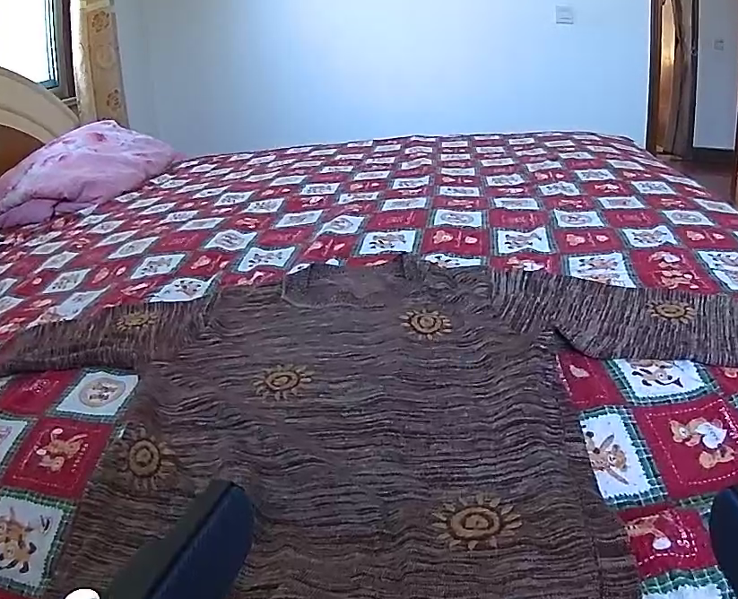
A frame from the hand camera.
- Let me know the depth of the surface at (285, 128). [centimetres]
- 252.3 cm
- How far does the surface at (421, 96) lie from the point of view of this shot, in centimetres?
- 241.2 cm
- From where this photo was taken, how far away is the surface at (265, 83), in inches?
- 96.4 in
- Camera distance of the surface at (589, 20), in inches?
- 85.3 in
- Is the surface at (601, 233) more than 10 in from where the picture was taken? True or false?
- true
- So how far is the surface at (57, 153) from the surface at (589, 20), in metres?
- 2.238 m
